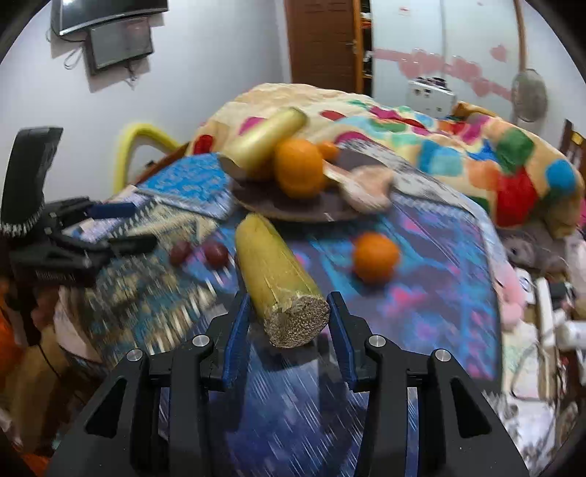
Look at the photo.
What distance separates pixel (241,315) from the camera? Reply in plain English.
About 9.6 cm from the camera.
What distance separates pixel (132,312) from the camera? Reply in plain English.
About 15.2 cm from the camera.
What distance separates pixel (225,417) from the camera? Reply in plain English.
About 9.8 cm from the camera.
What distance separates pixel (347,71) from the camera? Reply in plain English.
About 189.3 cm from the camera.
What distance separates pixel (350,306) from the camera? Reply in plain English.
About 15.1 cm from the camera.
